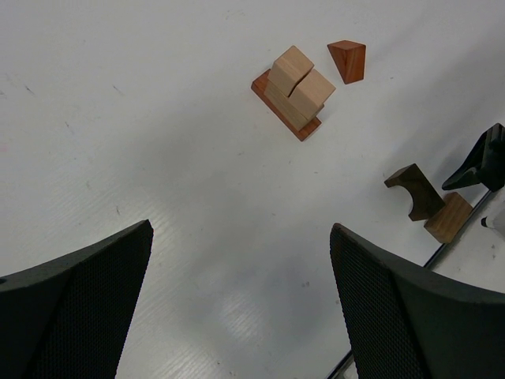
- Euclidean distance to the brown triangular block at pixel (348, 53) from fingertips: 12.4 inches.
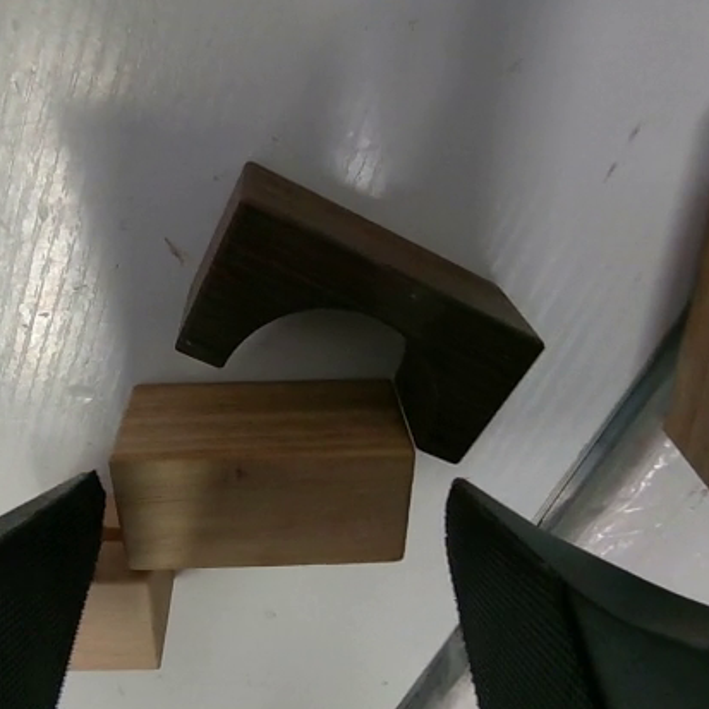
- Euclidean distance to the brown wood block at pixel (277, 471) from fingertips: 0.8 inches.
